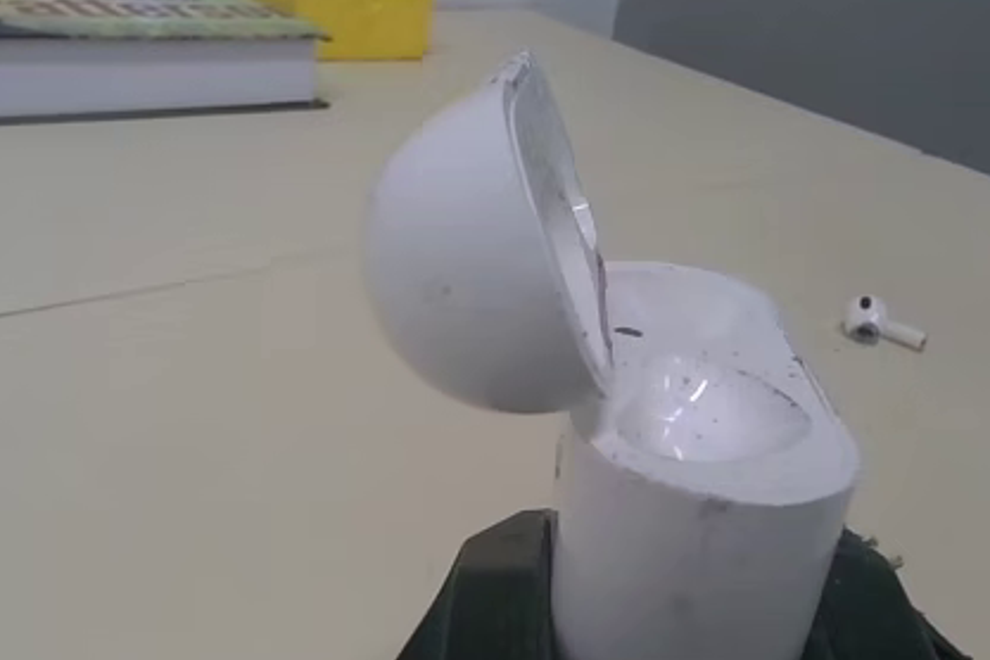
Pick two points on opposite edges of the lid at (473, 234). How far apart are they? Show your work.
True span ≈ 2.2 cm
Edge pixels: (437, 114), (528, 411)
Apparent span = √((528 − 437)² + (411 − 114)²) = 311 px
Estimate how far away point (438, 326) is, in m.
0.062
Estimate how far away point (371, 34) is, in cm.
54.3
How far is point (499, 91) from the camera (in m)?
0.065
